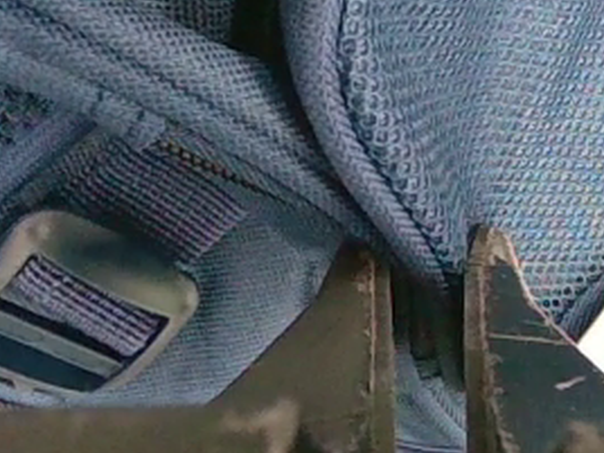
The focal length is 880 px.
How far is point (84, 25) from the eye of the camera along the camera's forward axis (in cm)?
10.4

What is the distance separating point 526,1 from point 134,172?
2.54 inches

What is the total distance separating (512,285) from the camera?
0.113m

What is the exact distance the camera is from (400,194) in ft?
0.381

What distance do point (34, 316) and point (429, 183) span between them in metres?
0.068

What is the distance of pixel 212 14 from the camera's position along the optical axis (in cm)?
11.4

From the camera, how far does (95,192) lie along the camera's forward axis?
141 millimetres

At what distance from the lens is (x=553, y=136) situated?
13.2cm

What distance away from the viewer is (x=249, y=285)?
0.152m

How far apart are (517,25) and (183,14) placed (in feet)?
0.153

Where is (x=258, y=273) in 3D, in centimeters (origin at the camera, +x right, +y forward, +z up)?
(-0.7, 15.0, -0.8)

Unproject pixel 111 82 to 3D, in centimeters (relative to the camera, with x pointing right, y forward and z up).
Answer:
(-2.2, 10.8, 1.7)

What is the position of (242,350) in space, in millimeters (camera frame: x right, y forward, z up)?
(-10, 158, -21)

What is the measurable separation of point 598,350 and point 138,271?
7.7 cm

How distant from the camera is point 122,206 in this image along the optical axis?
0.143 m

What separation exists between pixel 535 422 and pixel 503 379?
0.037 feet

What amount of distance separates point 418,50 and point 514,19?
19 millimetres

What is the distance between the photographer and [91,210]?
143 mm
